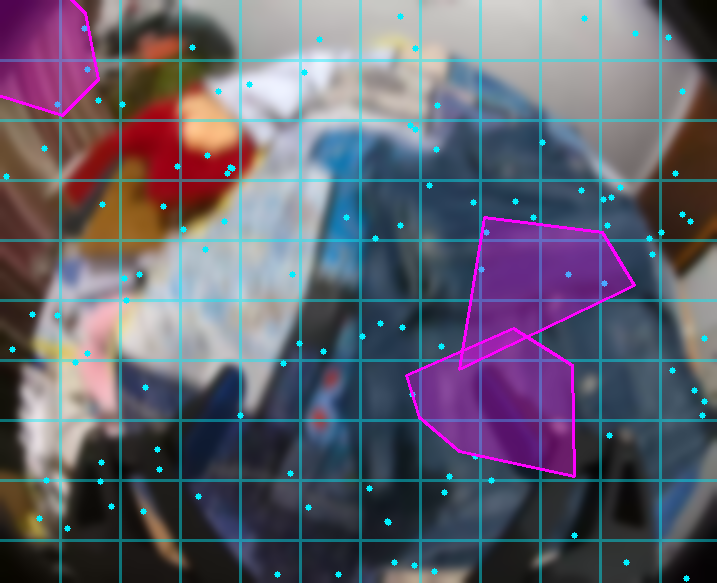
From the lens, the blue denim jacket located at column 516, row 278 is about 0.28 m away.
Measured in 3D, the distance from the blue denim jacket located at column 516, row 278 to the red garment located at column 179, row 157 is 0.46 m.
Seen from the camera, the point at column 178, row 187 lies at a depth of 0.29 m.
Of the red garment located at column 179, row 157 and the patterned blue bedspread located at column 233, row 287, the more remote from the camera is the red garment.
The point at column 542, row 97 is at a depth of 1.07 m.
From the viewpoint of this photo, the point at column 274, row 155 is 0.34 m away.
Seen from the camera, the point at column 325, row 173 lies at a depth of 0.29 m.
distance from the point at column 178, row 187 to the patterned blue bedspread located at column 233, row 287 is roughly 0.23 m
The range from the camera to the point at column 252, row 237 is 0.24 m.
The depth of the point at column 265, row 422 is 0.18 m.
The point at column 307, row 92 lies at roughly 0.45 m from the camera.
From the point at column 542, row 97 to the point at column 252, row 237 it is 1.82 m.
